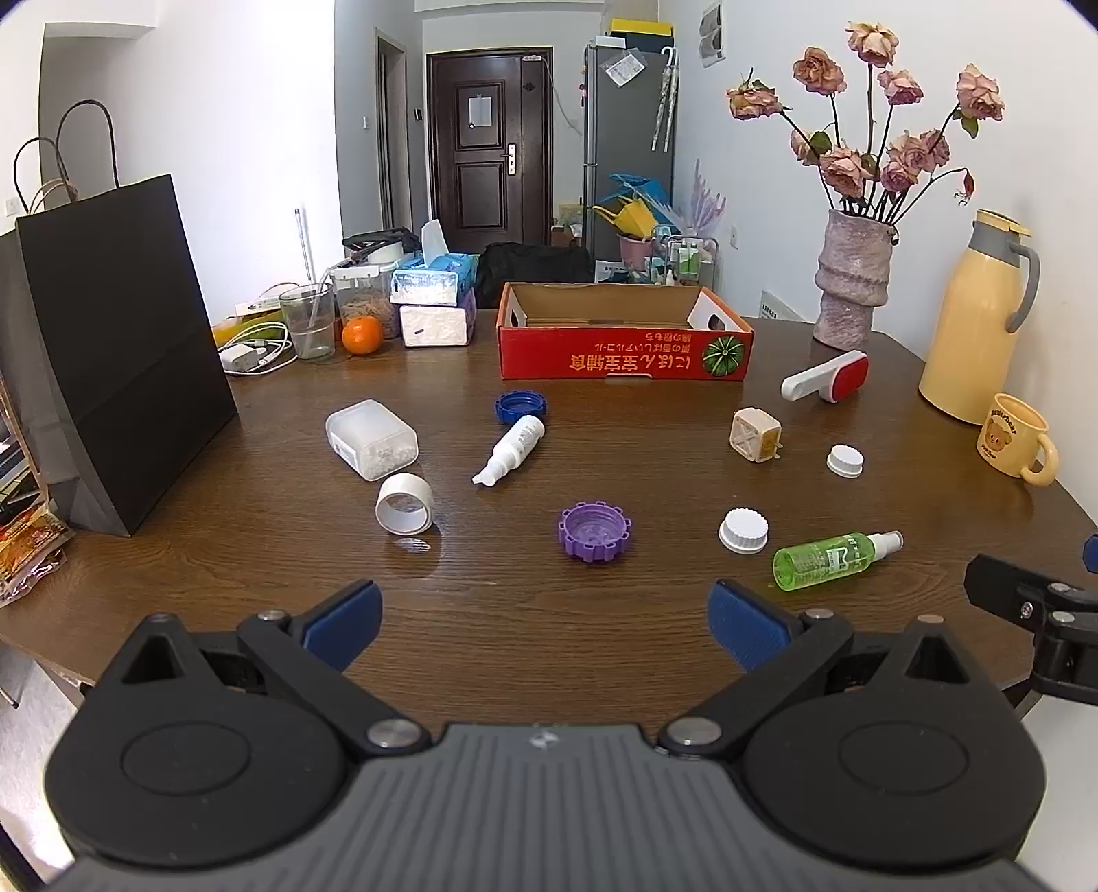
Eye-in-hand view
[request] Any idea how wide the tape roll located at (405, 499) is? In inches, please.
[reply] 1.8
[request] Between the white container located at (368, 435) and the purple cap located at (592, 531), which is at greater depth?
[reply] white container
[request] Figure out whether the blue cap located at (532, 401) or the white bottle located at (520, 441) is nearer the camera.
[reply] white bottle
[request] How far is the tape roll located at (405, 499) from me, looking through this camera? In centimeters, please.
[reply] 39.4
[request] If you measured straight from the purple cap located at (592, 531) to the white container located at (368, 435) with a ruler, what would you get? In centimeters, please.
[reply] 23.0
